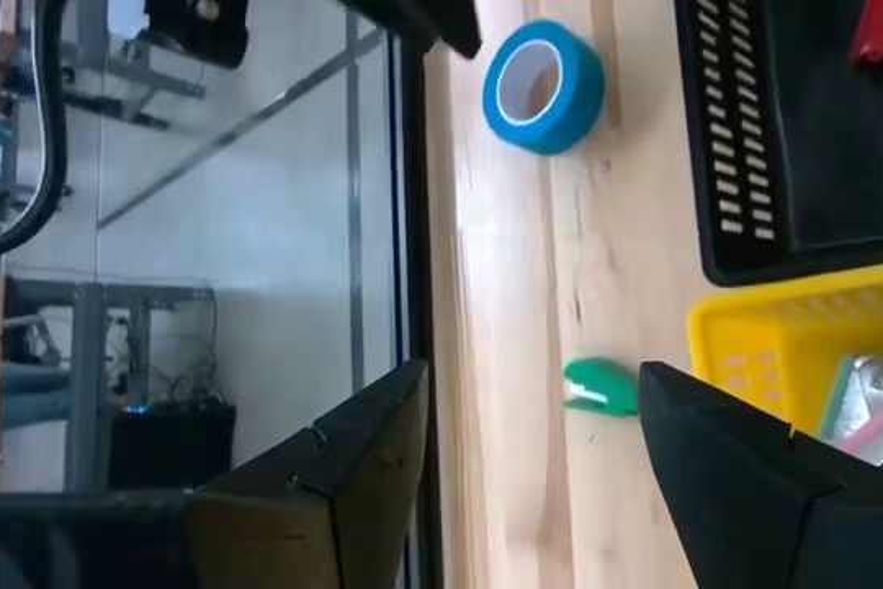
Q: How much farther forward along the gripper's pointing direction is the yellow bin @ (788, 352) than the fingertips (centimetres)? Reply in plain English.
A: Close to 7.9 centimeters.
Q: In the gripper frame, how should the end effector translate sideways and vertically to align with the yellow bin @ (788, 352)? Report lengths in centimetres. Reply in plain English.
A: It's 9.7 centimeters right and 2.9 centimeters down.
